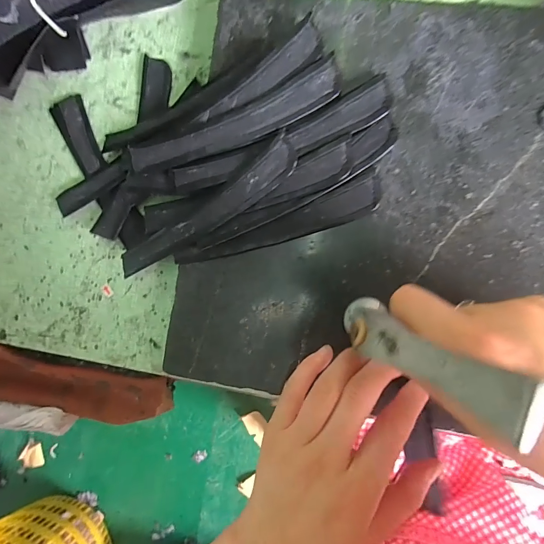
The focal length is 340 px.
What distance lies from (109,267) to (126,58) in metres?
0.183

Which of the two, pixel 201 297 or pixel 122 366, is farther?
pixel 122 366

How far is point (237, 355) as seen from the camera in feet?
0.821

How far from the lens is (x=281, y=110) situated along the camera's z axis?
0.238 metres

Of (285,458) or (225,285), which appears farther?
(225,285)

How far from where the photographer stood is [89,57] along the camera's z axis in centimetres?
29.7

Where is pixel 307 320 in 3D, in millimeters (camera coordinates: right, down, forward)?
(26, 35, 246)

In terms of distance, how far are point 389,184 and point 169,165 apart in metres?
0.160

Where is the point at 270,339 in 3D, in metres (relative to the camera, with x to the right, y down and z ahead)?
(-0.001, 0.050, 0.249)

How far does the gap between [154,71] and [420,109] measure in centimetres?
21.7

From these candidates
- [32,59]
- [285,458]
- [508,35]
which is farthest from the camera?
[32,59]

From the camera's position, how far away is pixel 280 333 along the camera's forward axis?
24.8 cm

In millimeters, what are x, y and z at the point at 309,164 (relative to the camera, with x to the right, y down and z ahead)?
(26, -76, 238)

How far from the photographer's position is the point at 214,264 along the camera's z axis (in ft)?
0.828

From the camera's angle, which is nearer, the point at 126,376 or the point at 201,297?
the point at 201,297

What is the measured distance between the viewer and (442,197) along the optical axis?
23.6 centimetres

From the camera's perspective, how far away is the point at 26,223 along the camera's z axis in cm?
30.1

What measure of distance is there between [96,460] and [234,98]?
48.49 inches

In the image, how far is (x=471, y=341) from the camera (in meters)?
0.142

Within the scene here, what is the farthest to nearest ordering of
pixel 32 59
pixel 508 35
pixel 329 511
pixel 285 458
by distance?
1. pixel 32 59
2. pixel 508 35
3. pixel 285 458
4. pixel 329 511

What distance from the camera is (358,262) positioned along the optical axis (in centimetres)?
24.2

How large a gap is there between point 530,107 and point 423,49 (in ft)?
0.273
